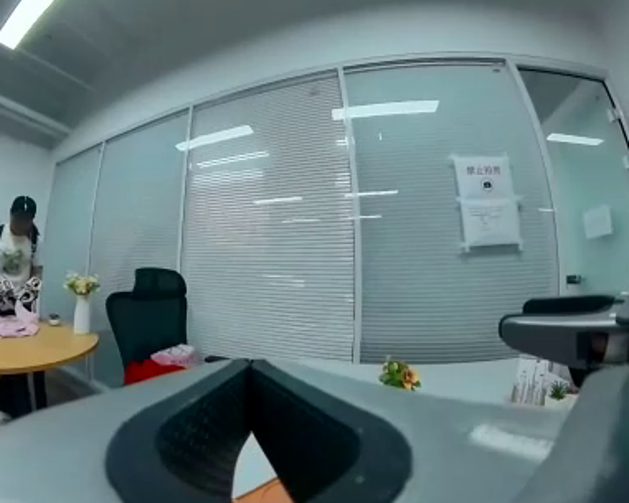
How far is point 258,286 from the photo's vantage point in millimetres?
1319

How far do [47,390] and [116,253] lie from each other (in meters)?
1.42

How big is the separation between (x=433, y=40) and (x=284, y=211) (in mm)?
1436

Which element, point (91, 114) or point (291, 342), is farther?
point (91, 114)

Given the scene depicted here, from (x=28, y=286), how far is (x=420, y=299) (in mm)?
2287

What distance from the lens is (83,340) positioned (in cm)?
86.4

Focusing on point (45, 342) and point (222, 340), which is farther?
point (222, 340)

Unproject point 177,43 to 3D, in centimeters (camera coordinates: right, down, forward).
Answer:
(-111.4, -189.9, 157.9)

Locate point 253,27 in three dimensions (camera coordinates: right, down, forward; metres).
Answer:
(-0.362, -1.725, 1.461)

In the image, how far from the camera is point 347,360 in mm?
1220

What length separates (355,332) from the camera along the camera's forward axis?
48.17 inches

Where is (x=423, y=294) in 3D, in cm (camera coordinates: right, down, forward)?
(52.7, 20.5, 121.1)

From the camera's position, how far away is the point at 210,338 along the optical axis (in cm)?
133.5

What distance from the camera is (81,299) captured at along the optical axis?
3.146 ft

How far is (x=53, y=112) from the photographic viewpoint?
177.8cm

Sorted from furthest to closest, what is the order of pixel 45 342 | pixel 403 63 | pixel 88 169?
pixel 88 169
pixel 403 63
pixel 45 342

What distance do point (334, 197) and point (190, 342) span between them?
119.6 cm

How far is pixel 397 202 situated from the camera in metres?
1.26

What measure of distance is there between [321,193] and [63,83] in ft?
10.94

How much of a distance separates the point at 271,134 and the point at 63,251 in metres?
2.28

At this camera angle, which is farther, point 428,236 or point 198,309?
point 198,309

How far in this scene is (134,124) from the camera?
5.135 feet

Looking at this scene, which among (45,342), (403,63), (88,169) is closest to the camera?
(45,342)
